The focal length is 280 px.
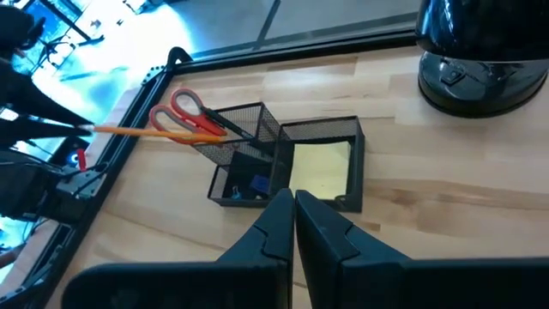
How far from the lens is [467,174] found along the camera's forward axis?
0.30m

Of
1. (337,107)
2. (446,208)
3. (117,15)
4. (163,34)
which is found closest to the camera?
(446,208)

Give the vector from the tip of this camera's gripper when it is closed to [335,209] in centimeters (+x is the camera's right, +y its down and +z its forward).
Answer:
(6.8, 4.9, 23.9)

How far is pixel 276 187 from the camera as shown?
36.7 cm

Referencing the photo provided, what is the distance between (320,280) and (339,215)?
19 mm

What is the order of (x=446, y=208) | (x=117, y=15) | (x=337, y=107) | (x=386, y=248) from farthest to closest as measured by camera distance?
(x=117, y=15) > (x=337, y=107) > (x=446, y=208) > (x=386, y=248)

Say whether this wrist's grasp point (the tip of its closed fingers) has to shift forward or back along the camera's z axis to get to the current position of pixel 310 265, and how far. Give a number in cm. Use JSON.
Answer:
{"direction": "back", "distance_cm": 2.4}

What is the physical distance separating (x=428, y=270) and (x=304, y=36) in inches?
85.28

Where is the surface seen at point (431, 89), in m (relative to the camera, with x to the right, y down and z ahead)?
(0.198, -0.082, 0.348)

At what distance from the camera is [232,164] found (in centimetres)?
43.0

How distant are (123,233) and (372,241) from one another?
533 mm

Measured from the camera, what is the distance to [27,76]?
0.897 ft

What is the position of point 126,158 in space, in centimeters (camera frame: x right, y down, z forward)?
(-32.0, 0.6, 61.0)

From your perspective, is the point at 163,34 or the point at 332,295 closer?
the point at 332,295

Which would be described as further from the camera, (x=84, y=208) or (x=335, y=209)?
(x=84, y=208)

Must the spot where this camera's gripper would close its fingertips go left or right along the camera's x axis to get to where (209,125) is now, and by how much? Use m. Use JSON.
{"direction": "left", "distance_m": 0.094}

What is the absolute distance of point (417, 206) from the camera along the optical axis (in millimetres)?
310

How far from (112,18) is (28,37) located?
453.7 centimetres

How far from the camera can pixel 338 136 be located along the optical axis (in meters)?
0.39

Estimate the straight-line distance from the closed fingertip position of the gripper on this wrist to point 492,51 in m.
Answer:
0.16

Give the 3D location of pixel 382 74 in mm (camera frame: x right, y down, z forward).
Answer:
(164, -122, 418)

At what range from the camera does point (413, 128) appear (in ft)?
1.17

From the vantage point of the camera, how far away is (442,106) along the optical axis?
13.53 inches

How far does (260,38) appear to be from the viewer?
224.2 centimetres

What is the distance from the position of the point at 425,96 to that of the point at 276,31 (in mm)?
2047

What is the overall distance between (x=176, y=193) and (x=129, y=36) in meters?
3.83

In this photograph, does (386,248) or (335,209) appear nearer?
(386,248)
